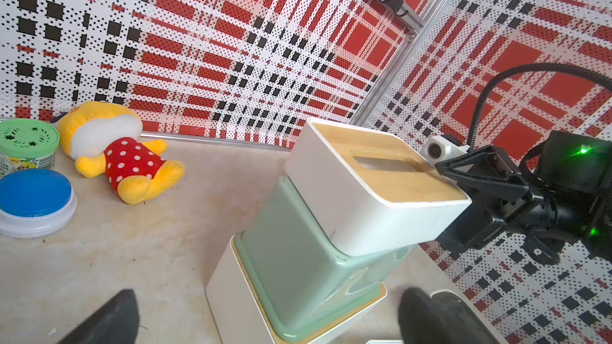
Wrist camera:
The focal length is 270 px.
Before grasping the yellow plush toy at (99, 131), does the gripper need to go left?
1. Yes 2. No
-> 1
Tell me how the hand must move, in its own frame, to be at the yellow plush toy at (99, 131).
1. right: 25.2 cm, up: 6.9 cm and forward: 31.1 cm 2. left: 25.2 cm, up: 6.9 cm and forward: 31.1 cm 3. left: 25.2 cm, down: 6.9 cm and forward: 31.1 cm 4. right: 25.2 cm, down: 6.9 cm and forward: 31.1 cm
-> 3
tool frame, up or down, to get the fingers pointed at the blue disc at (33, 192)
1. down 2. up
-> 1
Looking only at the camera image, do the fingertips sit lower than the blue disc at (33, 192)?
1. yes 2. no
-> 1
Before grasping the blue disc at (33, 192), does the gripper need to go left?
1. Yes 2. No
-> 1
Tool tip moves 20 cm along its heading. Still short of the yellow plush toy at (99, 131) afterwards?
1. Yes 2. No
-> 1
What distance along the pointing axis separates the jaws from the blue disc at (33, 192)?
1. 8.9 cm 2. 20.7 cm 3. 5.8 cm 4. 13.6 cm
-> 2
